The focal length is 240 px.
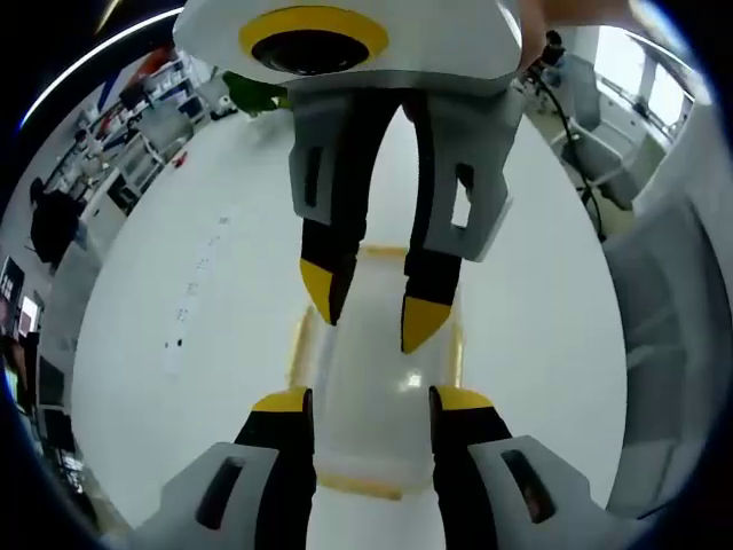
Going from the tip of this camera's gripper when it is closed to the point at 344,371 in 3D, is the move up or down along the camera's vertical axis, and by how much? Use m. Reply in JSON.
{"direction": "down", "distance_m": 0.039}

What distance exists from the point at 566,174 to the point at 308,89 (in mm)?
476

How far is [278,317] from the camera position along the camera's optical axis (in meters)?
0.249

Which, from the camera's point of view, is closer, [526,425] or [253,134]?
[526,425]

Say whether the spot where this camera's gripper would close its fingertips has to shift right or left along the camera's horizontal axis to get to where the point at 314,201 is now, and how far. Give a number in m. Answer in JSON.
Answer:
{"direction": "left", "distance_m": 0.024}

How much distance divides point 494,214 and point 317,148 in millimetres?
74

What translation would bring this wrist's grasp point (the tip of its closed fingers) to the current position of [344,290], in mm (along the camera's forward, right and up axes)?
(13, -14, 42)

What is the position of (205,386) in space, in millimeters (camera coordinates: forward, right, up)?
(214, -197, -130)

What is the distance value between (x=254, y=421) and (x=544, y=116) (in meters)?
3.539

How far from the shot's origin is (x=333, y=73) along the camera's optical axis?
0.203 ft

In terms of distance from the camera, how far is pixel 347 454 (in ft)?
0.575

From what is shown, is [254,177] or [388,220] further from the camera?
[254,177]

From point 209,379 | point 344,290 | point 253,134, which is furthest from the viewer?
point 253,134

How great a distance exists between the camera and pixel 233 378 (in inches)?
8.60

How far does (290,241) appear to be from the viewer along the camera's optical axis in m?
0.301

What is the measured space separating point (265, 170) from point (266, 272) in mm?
241

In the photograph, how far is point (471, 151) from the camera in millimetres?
67

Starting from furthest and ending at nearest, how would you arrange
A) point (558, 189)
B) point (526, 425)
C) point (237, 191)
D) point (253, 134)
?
1. point (253, 134)
2. point (237, 191)
3. point (558, 189)
4. point (526, 425)

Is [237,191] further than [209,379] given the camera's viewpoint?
Yes

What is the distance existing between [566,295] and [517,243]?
0.090m

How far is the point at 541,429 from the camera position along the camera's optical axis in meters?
0.158

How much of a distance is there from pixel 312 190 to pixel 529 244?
0.898 ft

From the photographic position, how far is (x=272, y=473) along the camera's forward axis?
46 mm

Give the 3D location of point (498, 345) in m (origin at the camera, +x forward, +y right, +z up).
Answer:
(0.209, 0.123, -0.068)

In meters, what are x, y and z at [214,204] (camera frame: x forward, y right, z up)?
(0.377, -0.300, 0.135)

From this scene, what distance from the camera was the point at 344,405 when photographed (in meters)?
0.200

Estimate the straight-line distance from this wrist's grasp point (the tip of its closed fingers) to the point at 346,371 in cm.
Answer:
10.1
